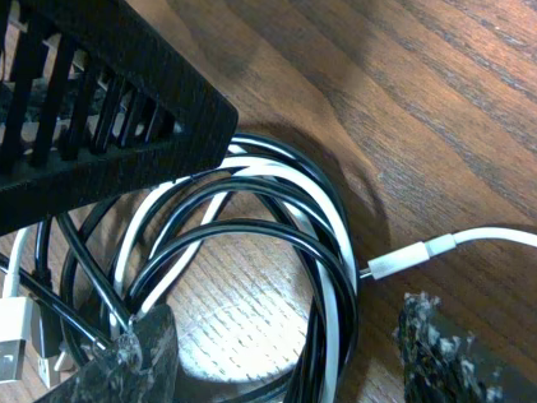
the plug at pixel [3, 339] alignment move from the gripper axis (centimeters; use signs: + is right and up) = (-9, -3)
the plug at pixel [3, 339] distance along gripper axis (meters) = 0.03
